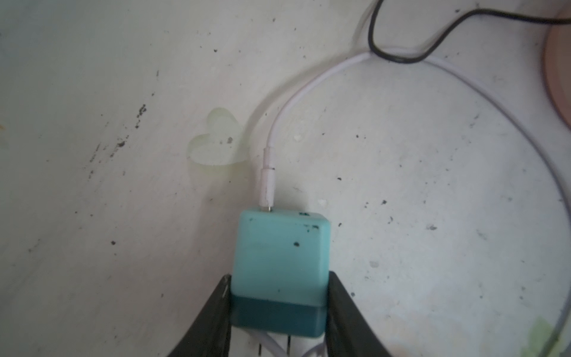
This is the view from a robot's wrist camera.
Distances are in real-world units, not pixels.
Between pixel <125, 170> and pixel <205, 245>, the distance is 60 mm.
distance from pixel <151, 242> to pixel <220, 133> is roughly 68 mm
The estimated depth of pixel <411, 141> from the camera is 120 mm.
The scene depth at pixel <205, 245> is 111 mm.
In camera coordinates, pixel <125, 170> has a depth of 114 mm.
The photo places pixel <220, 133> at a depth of 117 mm.
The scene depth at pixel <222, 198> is 114 mm.
